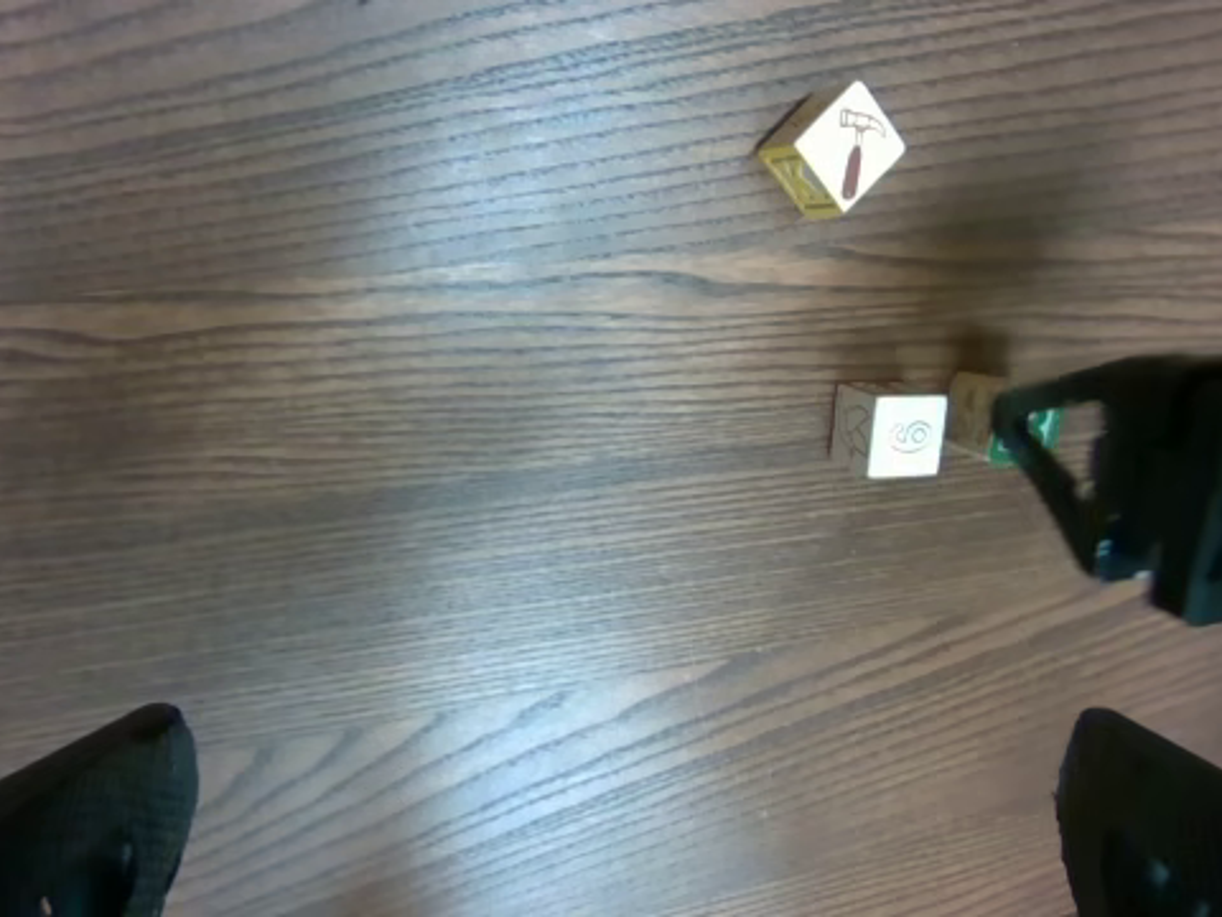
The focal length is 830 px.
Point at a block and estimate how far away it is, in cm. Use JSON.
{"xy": [833, 149], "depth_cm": 26.5}
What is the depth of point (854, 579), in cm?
34.9
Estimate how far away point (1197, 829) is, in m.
0.068
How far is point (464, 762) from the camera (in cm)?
32.3
